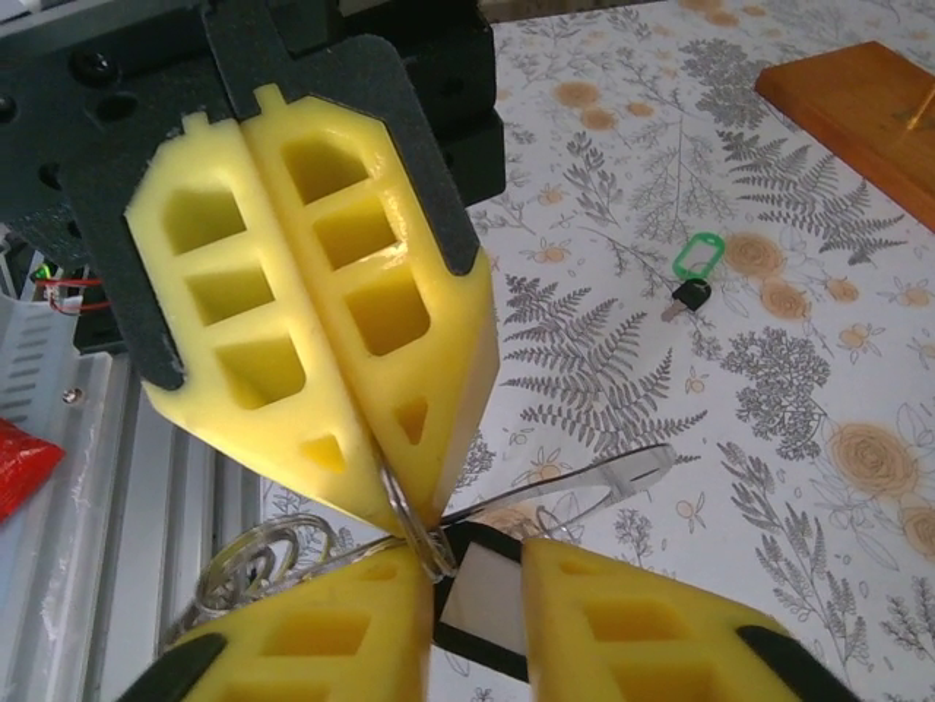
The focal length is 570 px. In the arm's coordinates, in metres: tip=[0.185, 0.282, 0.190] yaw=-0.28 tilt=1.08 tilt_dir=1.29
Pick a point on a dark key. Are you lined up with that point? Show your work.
Dark key: pixel (693, 293)
Going straight down, the gripper lands at: (480, 693)
Offset right in the picture ~ 0.136 m
Offset up in the picture ~ 0.210 m
Picture right, in the arm's axes = (cos(yaw), sin(yaw)) = (cos(-0.28), sin(-0.28)) = (0.961, -0.276)
Picture up, in the arm's axes = (-sin(yaw), cos(yaw)) = (0.276, 0.961)
Move = offset right * picture right + offset up * picture up = 0.136 * (0.961, -0.276) + 0.210 * (0.276, 0.961) = (0.189, 0.164) m
Target = tip + move = (0.185, 0.282) + (0.189, 0.164) = (0.374, 0.446) m
Length of the move = sqrt(0.189**2 + 0.164**2) = 0.250 m
Lined up (within 0.02 m)? 0.250 >= 0.02, so no
